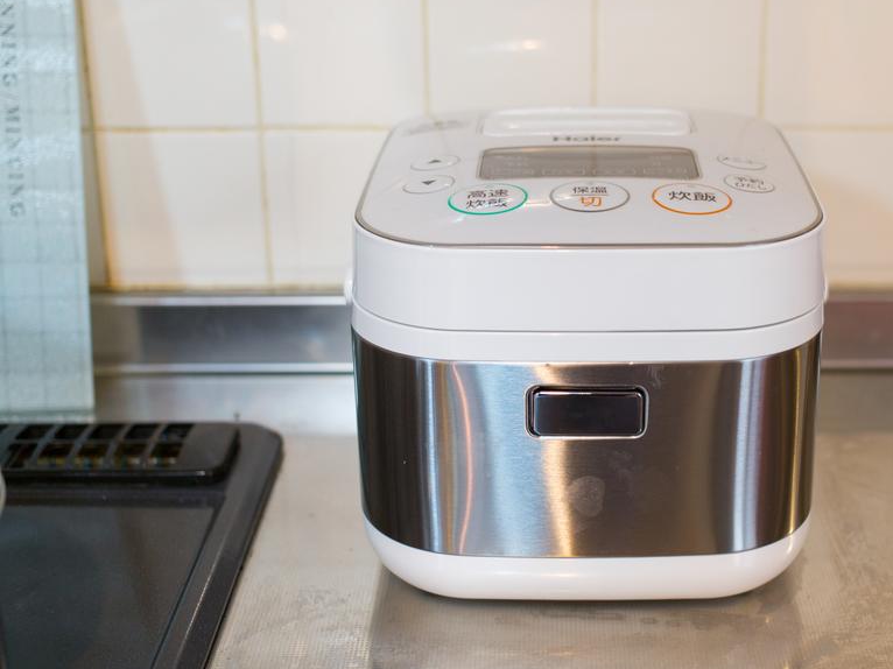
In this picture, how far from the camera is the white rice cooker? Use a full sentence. The white rice cooker lies at roughly 872 mm from the camera.
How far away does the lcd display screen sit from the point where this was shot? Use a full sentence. Measured from the camera, the lcd display screen is 950 mm away.
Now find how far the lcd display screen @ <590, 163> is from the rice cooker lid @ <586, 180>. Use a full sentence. The Euclidean distance from the rice cooker lid @ <586, 180> to the lcd display screen @ <590, 163> measures 32 mm.
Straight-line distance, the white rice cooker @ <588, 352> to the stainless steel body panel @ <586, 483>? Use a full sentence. Going straight from the white rice cooker @ <588, 352> to the stainless steel body panel @ <586, 483> covers 71 mm.
